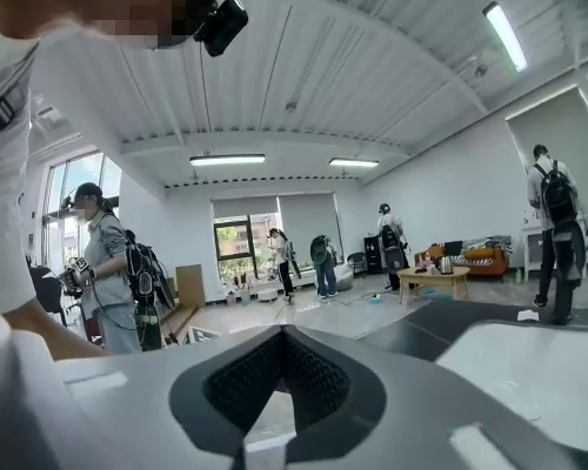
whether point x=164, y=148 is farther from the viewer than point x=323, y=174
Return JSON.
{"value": false}
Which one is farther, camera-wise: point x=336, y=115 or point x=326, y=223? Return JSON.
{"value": "point x=326, y=223"}
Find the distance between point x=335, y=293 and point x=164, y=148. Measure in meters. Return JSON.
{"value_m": 3.90}
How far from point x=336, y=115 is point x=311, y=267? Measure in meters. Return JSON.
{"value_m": 3.59}
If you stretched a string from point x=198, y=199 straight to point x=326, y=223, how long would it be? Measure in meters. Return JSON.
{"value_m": 3.48}
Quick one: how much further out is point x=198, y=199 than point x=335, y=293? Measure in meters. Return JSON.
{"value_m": 0.65}
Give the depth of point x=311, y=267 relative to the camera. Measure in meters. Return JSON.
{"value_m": 4.76}
